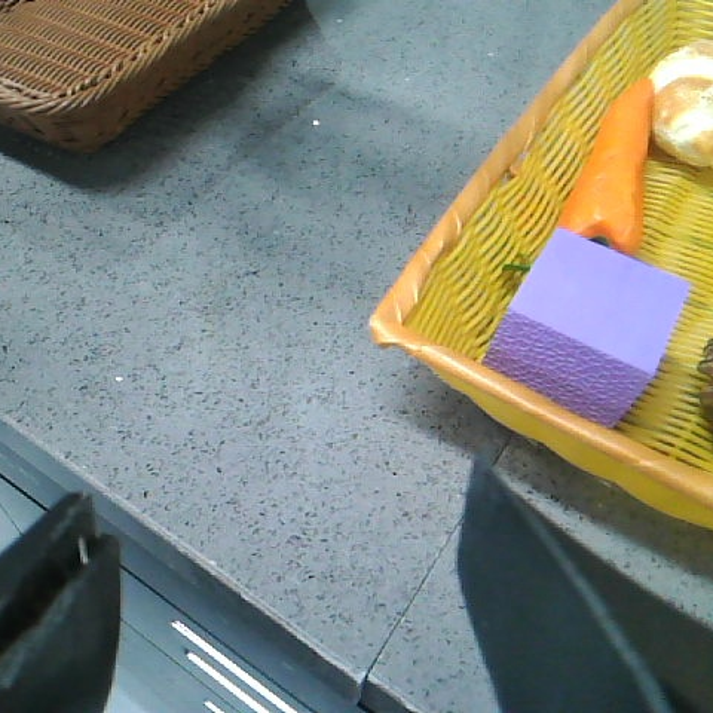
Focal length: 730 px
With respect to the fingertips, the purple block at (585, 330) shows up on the right side of the frame.
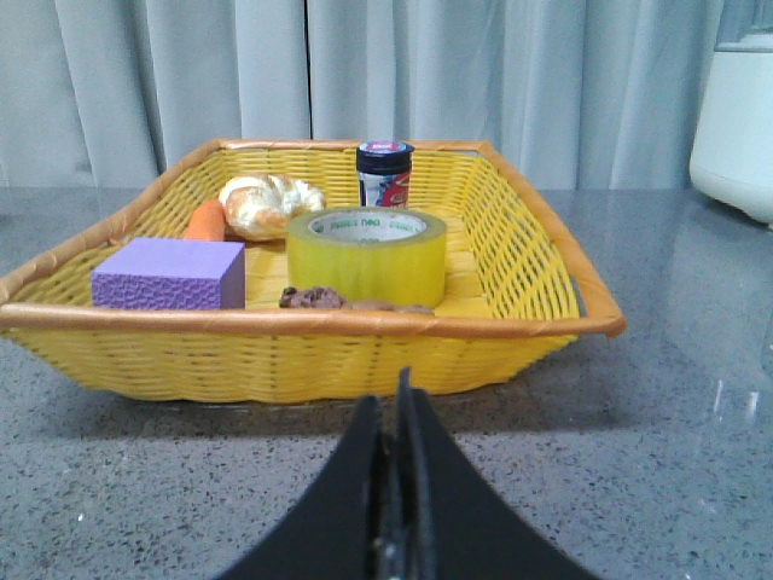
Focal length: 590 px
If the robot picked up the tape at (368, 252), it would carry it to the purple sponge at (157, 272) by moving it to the left in the frame.
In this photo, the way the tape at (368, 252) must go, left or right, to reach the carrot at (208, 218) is left.
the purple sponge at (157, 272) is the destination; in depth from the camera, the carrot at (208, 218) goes closer
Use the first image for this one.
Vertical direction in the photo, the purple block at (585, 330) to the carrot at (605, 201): up.
